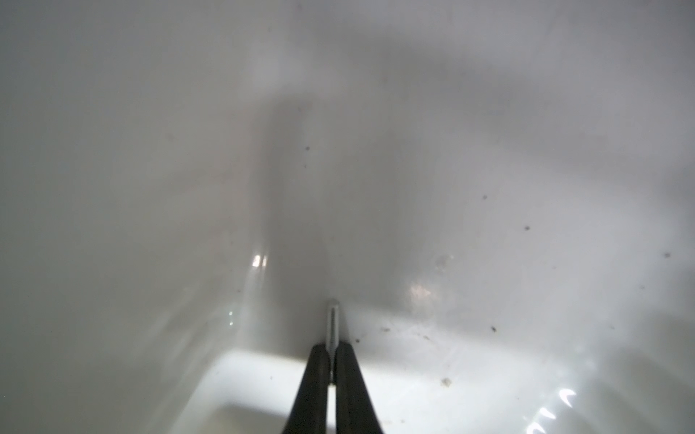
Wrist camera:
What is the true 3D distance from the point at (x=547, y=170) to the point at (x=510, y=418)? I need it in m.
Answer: I get 0.088 meters.
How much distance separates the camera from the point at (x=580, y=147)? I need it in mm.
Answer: Approximately 62 millimeters.
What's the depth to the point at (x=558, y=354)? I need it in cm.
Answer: About 8.1 centimeters.
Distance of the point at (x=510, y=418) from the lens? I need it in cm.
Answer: 9.2 centimeters or so.
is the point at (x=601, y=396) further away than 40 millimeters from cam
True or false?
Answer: True
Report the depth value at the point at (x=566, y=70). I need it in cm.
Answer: About 5.7 centimeters from the camera.
